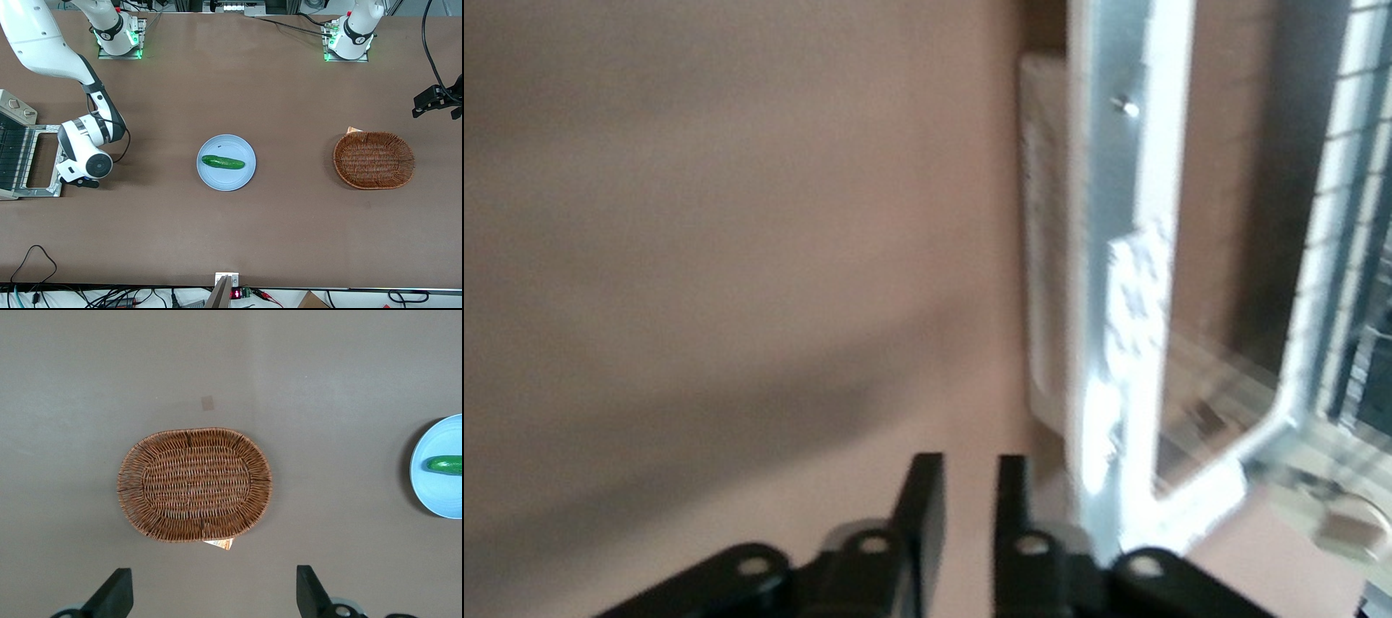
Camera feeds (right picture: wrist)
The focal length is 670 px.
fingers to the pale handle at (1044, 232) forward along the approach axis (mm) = 70
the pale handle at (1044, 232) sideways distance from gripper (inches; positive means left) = -0.6
